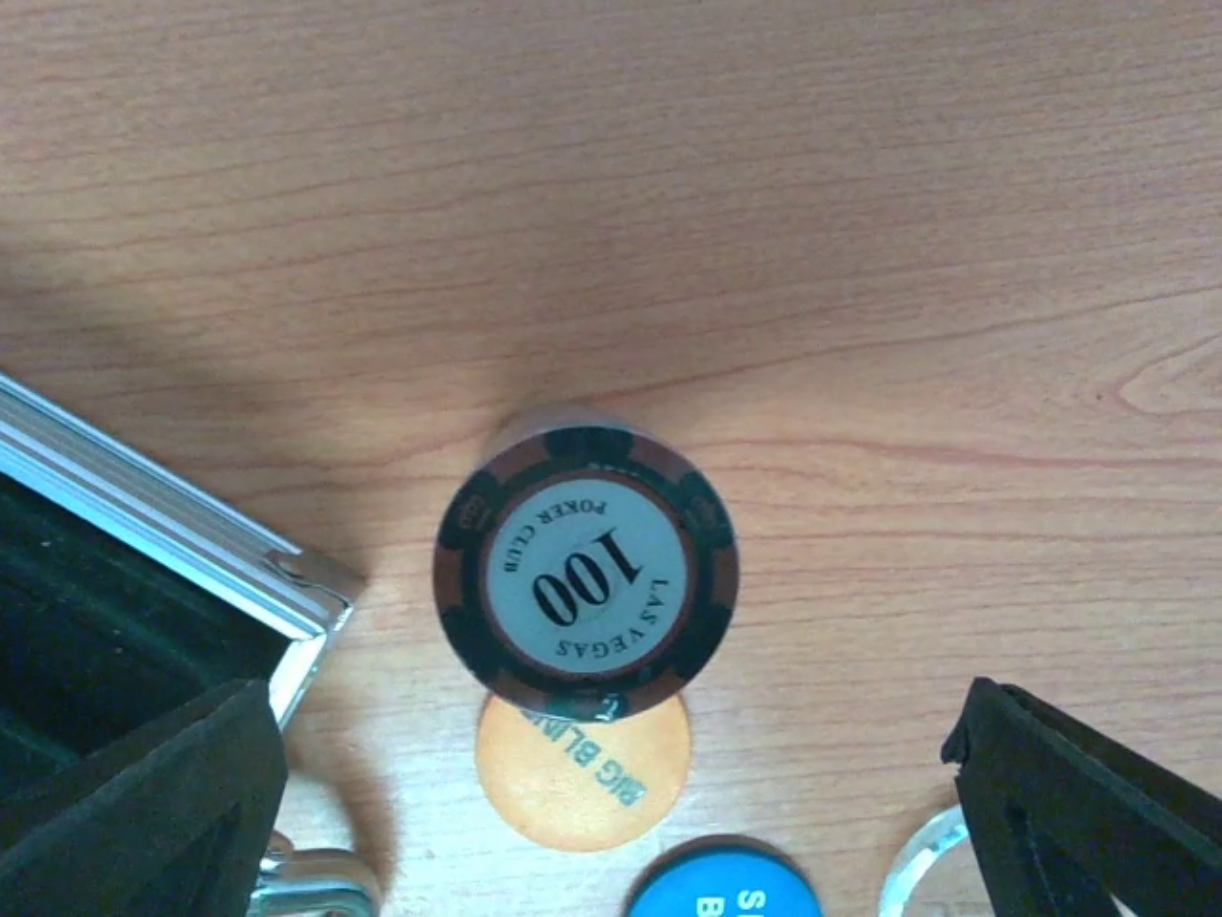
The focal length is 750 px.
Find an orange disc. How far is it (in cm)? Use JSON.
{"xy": [575, 784], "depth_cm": 16.9}
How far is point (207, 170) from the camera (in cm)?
15.3
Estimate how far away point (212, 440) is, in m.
0.159
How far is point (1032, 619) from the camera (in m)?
0.174
